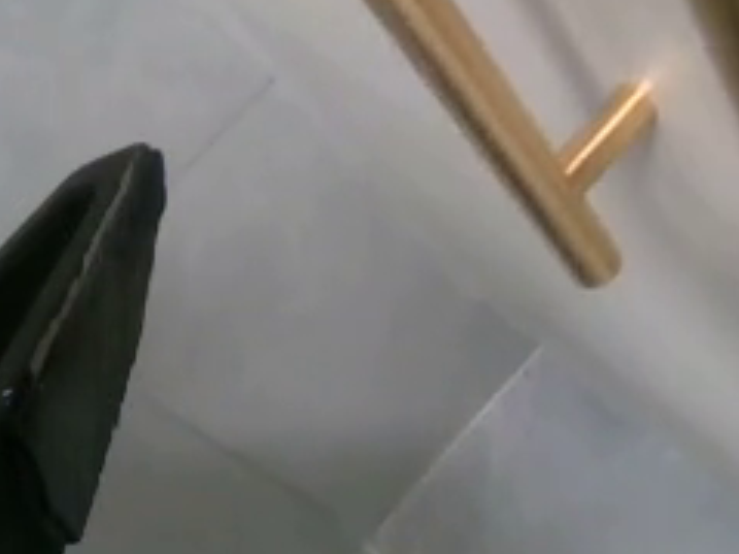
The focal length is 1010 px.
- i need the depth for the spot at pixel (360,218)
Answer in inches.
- ~26.4 in
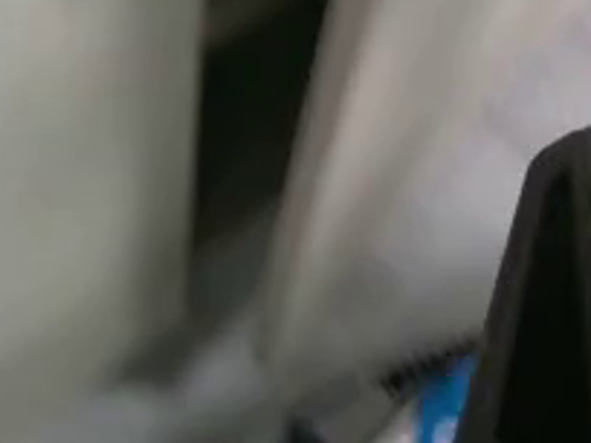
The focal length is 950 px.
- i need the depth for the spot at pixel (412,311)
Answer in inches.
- ~33.9 in
